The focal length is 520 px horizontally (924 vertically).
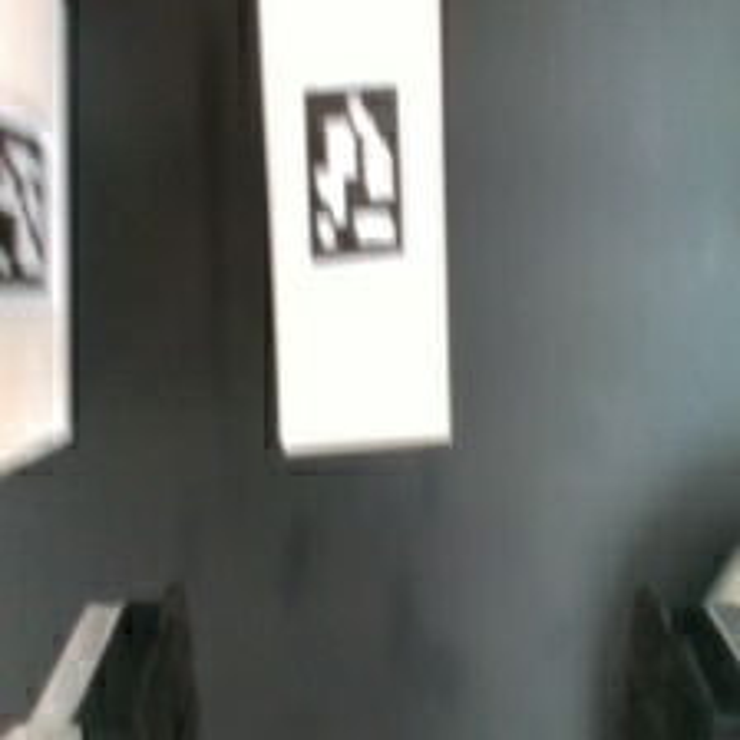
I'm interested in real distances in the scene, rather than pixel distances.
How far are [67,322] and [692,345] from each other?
170 millimetres

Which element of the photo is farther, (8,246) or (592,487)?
(592,487)

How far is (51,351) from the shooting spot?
0.132 m

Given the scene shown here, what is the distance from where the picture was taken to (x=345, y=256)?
0.107 meters

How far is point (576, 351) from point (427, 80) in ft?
0.219

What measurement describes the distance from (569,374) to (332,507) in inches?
2.72

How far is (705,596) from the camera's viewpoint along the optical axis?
148 millimetres

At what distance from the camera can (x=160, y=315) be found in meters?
0.140

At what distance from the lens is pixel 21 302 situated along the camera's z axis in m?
0.121

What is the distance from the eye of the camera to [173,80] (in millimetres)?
138

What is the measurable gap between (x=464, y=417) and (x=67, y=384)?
10.7 centimetres

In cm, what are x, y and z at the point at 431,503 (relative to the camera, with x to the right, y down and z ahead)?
(1.6, 2.2, 14.5)

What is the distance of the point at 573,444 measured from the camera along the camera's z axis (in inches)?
5.73

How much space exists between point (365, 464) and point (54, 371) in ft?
0.265

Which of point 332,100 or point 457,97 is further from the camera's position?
point 457,97

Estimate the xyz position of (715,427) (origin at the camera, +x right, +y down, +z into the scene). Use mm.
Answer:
(95, 10, 147)

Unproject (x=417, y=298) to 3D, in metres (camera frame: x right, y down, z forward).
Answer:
(0.009, -0.008, 0.108)

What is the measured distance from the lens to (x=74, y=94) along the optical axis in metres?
0.138

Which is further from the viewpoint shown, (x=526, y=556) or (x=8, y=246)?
(x=526, y=556)

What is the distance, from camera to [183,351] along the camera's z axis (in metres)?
0.141

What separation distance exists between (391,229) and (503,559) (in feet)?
0.225
